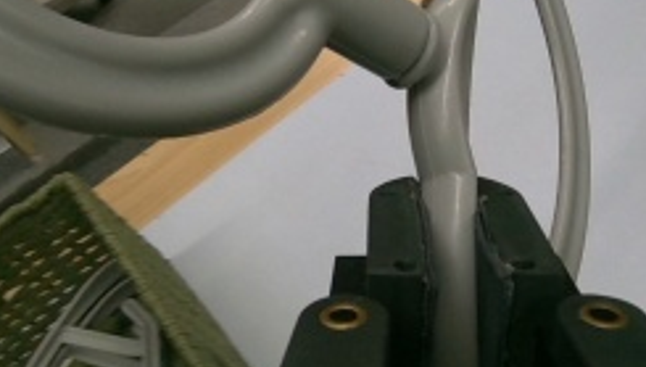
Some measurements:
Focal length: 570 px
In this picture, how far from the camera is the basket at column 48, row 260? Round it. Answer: Roughly 38 centimetres.
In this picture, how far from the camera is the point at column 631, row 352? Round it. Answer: Roughly 6 centimetres.
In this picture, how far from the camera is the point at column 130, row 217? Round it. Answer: Roughly 50 centimetres.
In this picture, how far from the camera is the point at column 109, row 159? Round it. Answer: Roughly 144 centimetres.
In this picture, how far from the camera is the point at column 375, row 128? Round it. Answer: Roughly 47 centimetres.
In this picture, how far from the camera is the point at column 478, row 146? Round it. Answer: Roughly 43 centimetres.
